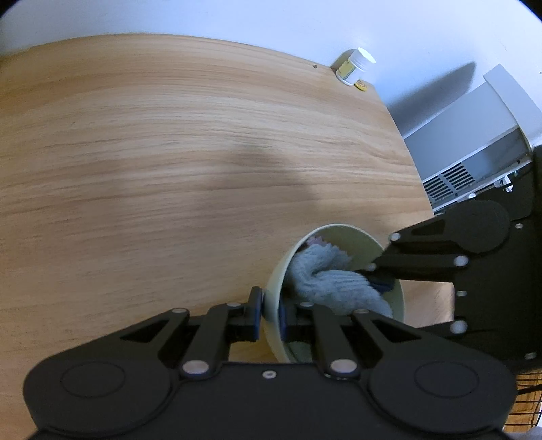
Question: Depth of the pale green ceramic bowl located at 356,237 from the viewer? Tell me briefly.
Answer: The depth is 6.8 inches.

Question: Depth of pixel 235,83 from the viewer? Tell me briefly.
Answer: The depth is 10.0 inches.

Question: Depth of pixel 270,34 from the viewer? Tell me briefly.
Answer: The depth is 11.2 inches.

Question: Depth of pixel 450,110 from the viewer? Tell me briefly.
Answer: The depth is 16.5 inches.

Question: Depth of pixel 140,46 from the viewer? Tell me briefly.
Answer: The depth is 8.3 inches.

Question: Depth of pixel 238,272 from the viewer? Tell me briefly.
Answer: The depth is 7.6 inches.

